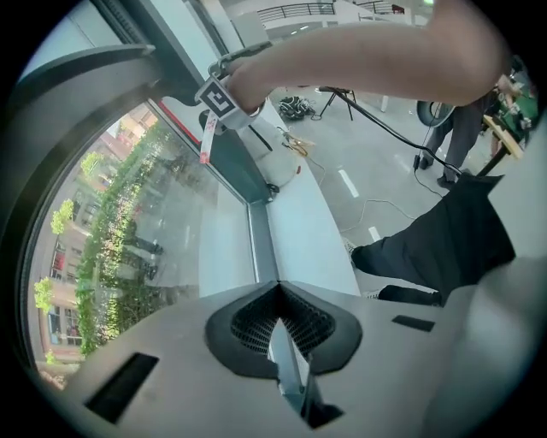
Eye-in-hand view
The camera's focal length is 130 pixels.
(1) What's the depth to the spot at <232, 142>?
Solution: The spot at <232, 142> sits about 0.351 m away.
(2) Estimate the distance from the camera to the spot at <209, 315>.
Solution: Estimated at 0.055 m.
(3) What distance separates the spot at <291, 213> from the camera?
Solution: Roughly 0.615 m from the viewpoint.
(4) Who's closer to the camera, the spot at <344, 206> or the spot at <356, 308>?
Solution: The closer one is the spot at <356, 308>.
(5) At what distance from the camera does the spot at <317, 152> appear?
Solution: I'd estimate 1.264 m.
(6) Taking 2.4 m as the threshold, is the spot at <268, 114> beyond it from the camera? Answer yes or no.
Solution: No.
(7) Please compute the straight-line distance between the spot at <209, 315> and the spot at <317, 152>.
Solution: Estimated: 1.504 m.
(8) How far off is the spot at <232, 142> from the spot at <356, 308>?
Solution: That's roughly 0.445 m.
